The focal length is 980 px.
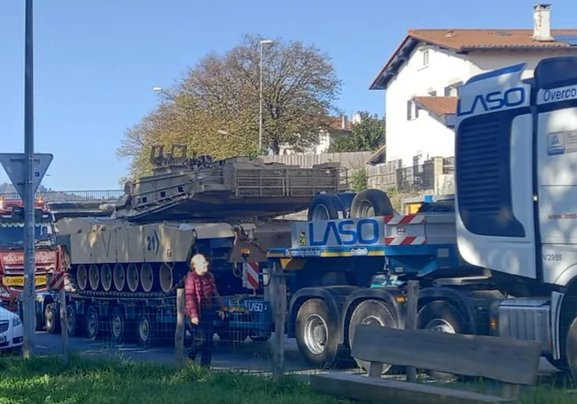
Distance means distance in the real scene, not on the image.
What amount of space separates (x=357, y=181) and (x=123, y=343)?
870 inches

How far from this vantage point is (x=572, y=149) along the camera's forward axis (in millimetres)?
9675

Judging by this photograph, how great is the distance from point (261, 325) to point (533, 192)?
6.08 m

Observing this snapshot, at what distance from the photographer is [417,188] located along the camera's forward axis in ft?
126

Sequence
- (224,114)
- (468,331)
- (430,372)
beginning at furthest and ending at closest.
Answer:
1. (224,114)
2. (468,331)
3. (430,372)

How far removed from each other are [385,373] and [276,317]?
2.00m

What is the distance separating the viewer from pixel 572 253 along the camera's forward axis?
31.9ft

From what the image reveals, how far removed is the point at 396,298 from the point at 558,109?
10.9 feet

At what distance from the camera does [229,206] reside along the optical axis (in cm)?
1774

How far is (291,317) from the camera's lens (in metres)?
13.9

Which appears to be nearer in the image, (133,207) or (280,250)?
(280,250)

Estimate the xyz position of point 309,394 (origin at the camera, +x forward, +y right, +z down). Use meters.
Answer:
(9.33, 0.20, 1.84)

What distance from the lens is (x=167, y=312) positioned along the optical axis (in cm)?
1749

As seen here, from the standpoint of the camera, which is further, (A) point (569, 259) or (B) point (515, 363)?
(A) point (569, 259)

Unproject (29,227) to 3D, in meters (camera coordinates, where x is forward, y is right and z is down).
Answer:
(14.89, -3.93, 0.38)

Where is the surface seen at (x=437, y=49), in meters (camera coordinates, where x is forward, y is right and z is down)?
(44.98, 6.89, -7.04)

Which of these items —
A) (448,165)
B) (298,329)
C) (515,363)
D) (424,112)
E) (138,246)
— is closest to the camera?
(515,363)

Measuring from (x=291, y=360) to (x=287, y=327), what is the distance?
83cm

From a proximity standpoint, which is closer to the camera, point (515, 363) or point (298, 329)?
point (515, 363)

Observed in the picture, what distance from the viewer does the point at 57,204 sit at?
92.8 ft

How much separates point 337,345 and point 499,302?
2748mm

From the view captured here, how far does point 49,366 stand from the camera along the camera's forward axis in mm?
12523

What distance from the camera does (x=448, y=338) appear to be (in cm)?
769
